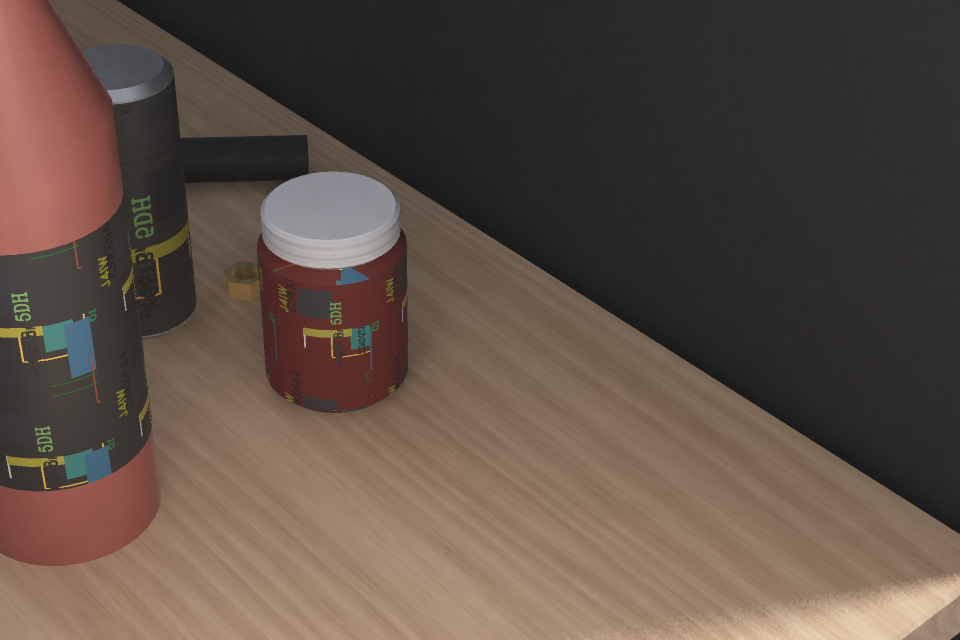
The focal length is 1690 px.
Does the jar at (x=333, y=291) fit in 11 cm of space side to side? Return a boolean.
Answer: True
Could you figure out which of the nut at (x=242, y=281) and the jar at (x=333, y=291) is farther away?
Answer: The nut.
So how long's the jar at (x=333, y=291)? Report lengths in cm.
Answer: Around 10.7 cm.
